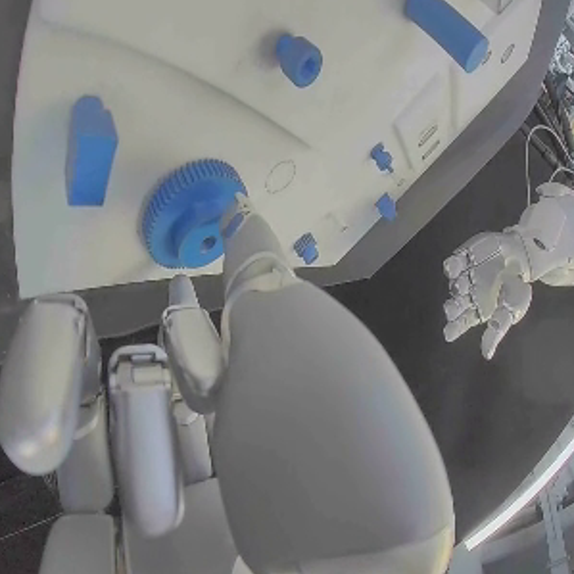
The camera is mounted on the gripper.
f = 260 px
Question: Let me know the depth of point (x=154, y=131).
Answer: 8.9 cm

Question: Quick one: depth of the gear at (x=189, y=221)? If it isn't there, say N/A.
Answer: 11.8 cm

Question: How far away from the viewer does point (x=166, y=252) sit?
Answer: 12.9 cm

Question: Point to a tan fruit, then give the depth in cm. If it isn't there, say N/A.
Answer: N/A

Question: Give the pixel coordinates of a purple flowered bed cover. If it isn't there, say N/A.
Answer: N/A

